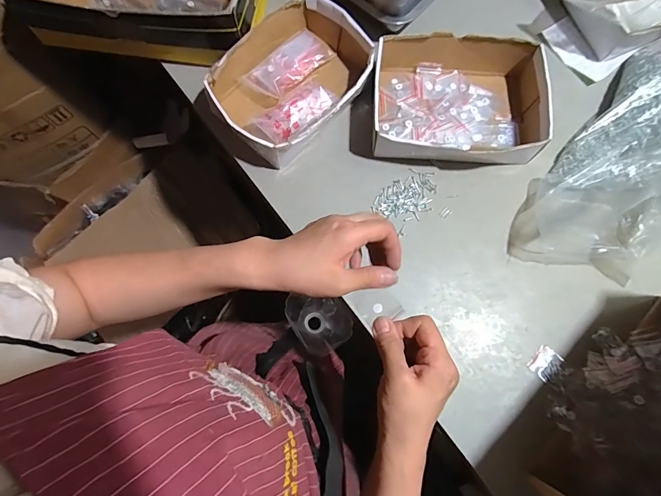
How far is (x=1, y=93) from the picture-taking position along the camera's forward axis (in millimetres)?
715

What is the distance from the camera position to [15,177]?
0.906m

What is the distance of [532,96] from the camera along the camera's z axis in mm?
559

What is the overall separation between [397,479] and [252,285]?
21.4 cm

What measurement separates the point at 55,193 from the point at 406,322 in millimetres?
1005

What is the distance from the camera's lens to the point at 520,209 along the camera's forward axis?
54.6cm

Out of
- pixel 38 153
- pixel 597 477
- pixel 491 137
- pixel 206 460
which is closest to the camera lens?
pixel 206 460

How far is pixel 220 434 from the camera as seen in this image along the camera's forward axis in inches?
9.01

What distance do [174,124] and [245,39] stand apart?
1.967ft

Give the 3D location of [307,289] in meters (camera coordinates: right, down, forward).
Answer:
(-0.021, 0.038, 0.346)

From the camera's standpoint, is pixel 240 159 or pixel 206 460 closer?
pixel 206 460

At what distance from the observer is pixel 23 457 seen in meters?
0.176

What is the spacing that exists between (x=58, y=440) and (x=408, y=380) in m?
0.243

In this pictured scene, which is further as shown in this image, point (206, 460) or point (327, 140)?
point (327, 140)

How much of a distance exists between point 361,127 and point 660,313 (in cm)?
48.5

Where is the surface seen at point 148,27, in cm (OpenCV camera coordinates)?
(-25.8, -31.3, 53.3)

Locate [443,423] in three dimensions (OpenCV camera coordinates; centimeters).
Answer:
(14.4, 22.2, 47.6)

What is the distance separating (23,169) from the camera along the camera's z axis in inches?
35.02

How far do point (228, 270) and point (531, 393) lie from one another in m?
0.416

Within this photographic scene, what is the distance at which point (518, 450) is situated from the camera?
1.532ft

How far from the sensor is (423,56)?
58.0cm

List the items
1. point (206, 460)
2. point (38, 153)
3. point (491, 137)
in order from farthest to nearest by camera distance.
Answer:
point (38, 153) > point (491, 137) > point (206, 460)

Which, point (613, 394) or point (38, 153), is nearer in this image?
point (613, 394)
